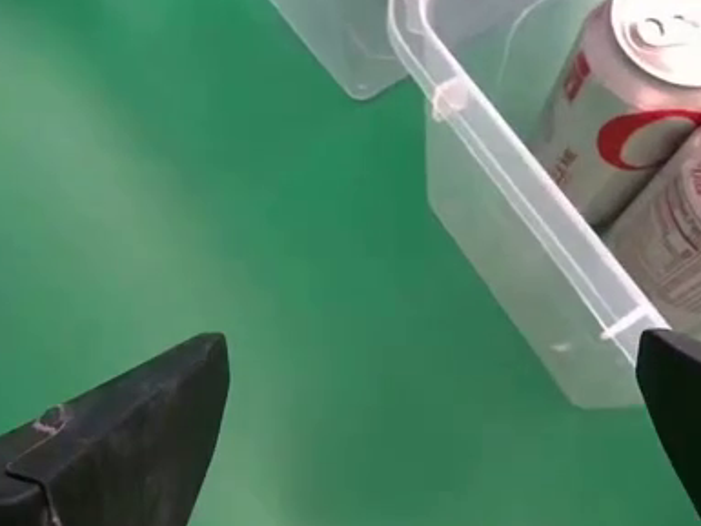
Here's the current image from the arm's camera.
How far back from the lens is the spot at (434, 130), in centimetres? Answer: 25.5
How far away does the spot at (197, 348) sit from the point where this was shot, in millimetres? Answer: 98
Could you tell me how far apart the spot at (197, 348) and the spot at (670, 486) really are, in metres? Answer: 0.264
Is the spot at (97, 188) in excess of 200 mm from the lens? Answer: Yes.
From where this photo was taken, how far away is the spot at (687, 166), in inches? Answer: 8.1
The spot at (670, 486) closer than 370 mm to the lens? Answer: Yes.
